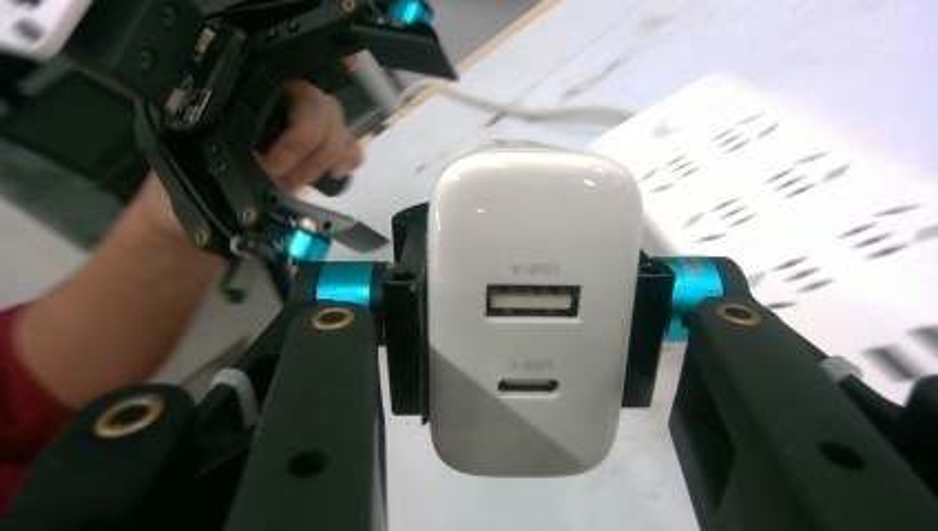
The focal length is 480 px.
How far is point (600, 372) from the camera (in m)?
0.09
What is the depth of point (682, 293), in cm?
9.0
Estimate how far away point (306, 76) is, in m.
0.22
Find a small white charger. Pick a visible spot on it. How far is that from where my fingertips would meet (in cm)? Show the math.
Where the fingertips would meet: pixel (506, 293), depth ≈ 11.2 cm
Small white charger: pixel (532, 310), depth ≈ 8.4 cm
Forward = object depth − fingertip depth = 8.4 − 11.2 = -2.8 cm
Right of the fingertips ≈ 0.2 cm
Down from the fingertips ≈ 0.1 cm
Straight-line distance = √(forward² + right² + down²) = √((-2.8)² + 0.2² + 0.1²) = 2.8 cm
